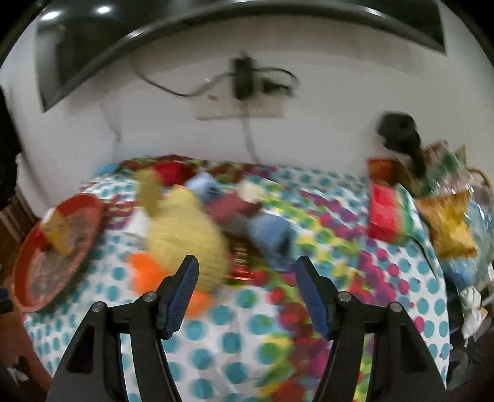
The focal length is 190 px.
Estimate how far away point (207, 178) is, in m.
0.313
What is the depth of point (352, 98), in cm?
26.1
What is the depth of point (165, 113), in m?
0.351
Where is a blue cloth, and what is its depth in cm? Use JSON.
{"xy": [270, 231], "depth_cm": 19.8}
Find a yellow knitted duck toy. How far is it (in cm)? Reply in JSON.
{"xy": [179, 231], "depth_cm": 15.6}
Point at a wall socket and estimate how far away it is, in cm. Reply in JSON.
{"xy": [216, 104], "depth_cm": 32.0}
